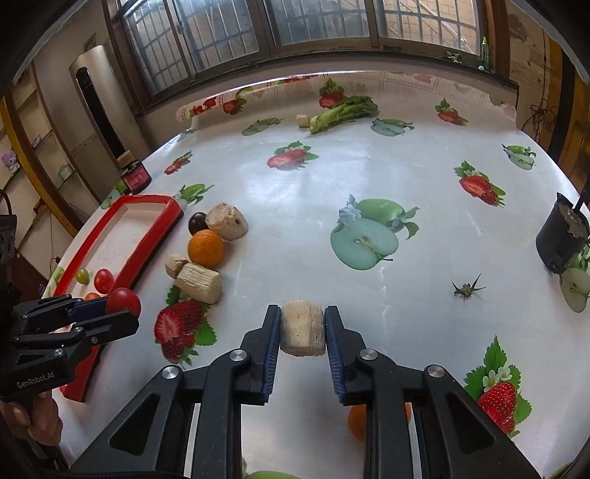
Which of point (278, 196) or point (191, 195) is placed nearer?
point (278, 196)

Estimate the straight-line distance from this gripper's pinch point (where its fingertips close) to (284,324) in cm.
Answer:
1.9

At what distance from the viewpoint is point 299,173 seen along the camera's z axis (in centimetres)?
27.9

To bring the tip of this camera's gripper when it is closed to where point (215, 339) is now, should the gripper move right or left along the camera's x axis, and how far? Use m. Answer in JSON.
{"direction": "left", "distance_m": 0.070}

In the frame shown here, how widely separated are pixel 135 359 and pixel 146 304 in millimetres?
62

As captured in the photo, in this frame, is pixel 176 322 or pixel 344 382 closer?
pixel 344 382

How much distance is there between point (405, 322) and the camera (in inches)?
5.75

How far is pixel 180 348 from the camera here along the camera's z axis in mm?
163

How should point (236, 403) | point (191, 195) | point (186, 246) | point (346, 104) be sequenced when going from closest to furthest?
1. point (236, 403)
2. point (186, 246)
3. point (191, 195)
4. point (346, 104)

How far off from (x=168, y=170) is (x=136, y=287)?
29.8cm

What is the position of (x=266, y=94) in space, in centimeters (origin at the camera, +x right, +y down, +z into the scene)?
(-8.7, -39.7, 45.9)

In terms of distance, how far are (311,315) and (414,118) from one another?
1.456ft

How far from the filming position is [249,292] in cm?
18.6

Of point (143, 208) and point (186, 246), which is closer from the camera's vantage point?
point (186, 246)

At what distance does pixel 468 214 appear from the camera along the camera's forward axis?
0.630 feet

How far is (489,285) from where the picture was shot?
144mm

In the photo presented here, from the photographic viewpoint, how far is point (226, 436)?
0.042m

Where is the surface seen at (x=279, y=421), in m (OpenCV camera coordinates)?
(-0.014, 0.111, 0.120)

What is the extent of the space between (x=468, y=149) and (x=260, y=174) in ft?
1.110

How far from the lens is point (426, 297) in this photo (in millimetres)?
153

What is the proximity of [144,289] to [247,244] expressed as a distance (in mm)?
135

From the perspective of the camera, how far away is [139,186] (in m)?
0.371

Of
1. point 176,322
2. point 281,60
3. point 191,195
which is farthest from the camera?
point 281,60

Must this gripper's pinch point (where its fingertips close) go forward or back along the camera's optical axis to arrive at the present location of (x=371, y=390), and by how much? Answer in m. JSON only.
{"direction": "back", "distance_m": 0.066}

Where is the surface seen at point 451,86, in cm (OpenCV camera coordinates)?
(33.3, -37.2, 31.2)

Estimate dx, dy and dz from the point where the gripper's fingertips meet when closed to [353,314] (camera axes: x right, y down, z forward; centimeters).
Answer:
(3.7, 0.8, 2.9)

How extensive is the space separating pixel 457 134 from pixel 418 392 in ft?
1.436
